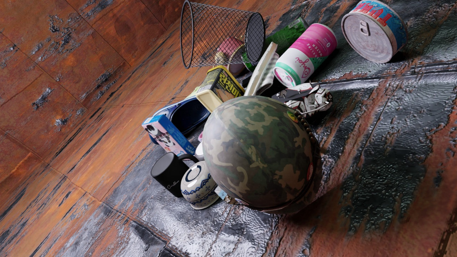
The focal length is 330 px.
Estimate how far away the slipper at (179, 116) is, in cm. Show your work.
Opposite edges: (152, 115), (209, 113)
True size across the view ≈ 18.5 cm
Size in pixels = √((209 − 152)² + (115 − 113)²) = 57 px
Distance from the camera = focal length × true size ÷ size in pixels = 330 × 18.5 ÷ 57 = 107.1 cm
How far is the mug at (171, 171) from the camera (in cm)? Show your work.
Opposite edges: (192, 155), (173, 195)
True size across the view ≈ 11.2 cm
Size in pixels = √((192 − 173)² + (195 − 155)²) = 44 px
Distance from the camera = focal length × true size ÷ size in pixels = 330 × 11.2 ÷ 44 = 84.0 cm
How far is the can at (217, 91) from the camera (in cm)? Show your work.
Opposite edges: (201, 103), (233, 76)
True size across the view ≈ 12.1 cm
Size in pixels = √((233 − 201)² + (103 − 76)²) = 42 px
Distance from the camera = focal length × true size ÷ size in pixels = 330 × 12.1 ÷ 42 = 95.1 cm
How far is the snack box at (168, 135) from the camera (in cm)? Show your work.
Opposite edges: (154, 116), (192, 154)
True size across the view ≈ 15.1 cm
Size in pixels = √((192 − 154)² + (154 − 116)²) = 54 px
Distance from the camera = focal length × true size ÷ size in pixels = 330 × 15.1 ÷ 54 = 92.3 cm
